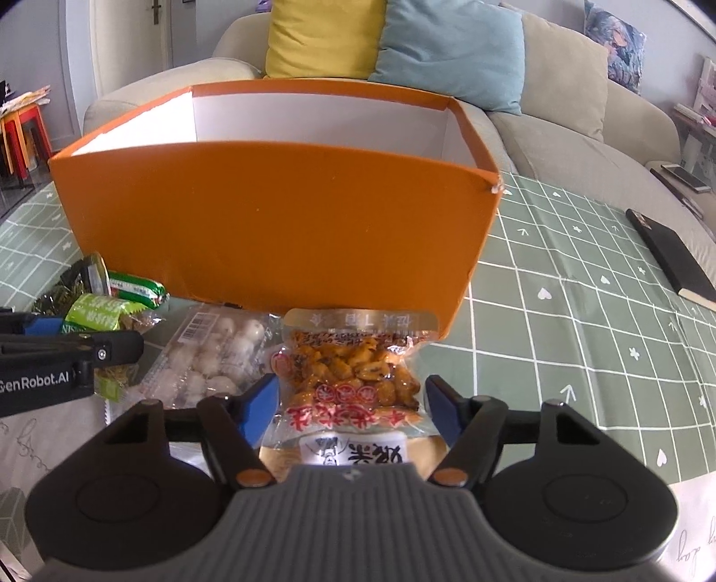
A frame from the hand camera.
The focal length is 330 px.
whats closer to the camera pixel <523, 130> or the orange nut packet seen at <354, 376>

The orange nut packet seen at <354, 376>

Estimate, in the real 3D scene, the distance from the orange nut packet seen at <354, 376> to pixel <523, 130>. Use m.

Around 0.767m

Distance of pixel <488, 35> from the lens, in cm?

Around 67.4cm

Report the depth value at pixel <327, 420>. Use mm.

Around 129mm

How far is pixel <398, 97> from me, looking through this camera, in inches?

Around 11.3in

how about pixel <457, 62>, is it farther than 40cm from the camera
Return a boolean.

True

